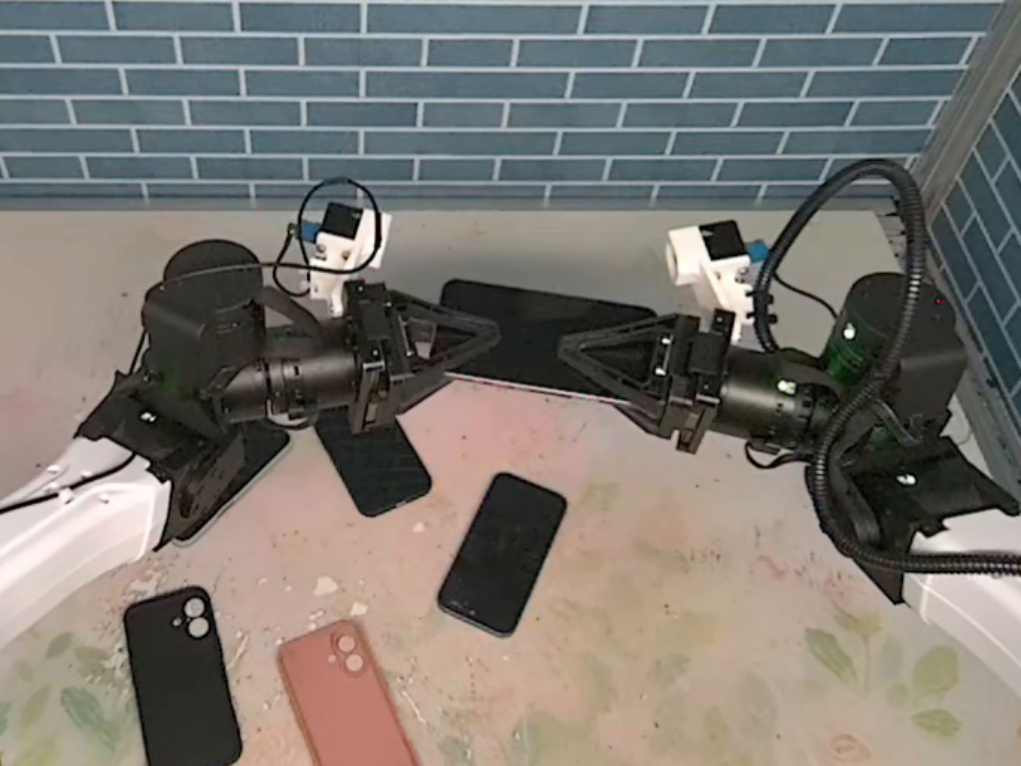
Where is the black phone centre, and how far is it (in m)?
(491, 580), 0.946 m
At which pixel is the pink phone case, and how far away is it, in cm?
(358, 739), 86.3 cm
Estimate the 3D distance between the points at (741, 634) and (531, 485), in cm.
21.6
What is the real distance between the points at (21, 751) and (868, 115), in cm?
103.5
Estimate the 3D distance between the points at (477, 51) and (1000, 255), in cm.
58.2
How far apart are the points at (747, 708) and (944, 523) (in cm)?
36.8
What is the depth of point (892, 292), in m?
0.620
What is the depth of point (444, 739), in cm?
86.7
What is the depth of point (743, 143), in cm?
120.9
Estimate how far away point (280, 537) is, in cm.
97.1
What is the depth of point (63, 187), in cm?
125.7
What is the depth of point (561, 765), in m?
0.857
